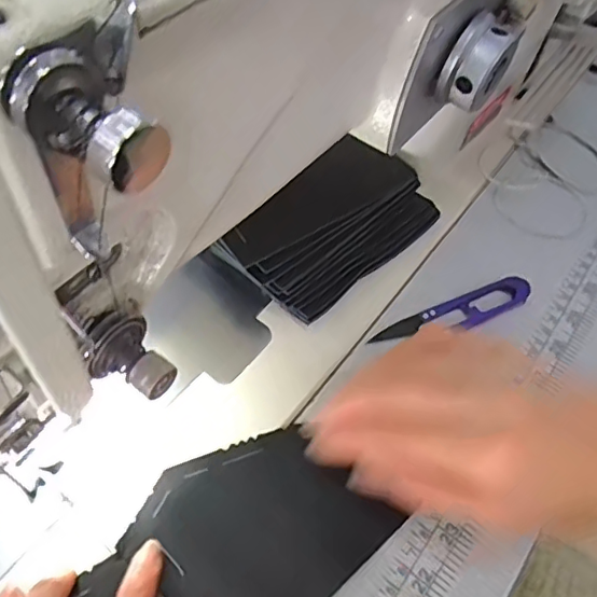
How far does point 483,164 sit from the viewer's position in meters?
0.422

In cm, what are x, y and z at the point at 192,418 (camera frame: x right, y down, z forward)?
(-5.3, 6.0, 30.7)

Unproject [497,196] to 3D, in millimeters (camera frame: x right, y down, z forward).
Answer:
(132, -68, 407)

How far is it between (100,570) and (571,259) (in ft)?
1.042

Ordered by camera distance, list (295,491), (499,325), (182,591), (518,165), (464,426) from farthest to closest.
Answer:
(518,165) > (499,325) > (295,491) > (182,591) > (464,426)

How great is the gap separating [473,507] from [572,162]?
0.284 meters

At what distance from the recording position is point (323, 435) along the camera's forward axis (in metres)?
0.268

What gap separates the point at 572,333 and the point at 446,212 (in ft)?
0.342

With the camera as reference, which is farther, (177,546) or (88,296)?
(177,546)

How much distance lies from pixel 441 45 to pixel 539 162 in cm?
20.9

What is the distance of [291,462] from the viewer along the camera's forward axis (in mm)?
299

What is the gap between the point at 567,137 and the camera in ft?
1.451

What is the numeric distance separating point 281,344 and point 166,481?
93 mm

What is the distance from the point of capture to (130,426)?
11.92 inches

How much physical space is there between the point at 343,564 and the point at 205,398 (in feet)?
0.341

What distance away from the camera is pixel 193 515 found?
0.282m

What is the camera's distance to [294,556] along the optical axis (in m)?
0.278

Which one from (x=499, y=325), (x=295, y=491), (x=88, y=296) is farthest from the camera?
(x=499, y=325)

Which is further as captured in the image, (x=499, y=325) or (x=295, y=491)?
(x=499, y=325)

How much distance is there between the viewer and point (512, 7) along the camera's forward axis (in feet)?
0.922

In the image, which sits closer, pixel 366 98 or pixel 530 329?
pixel 366 98

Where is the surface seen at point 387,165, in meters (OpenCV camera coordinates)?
(0.059, -0.089, 0.408)

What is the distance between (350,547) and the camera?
0.283 metres
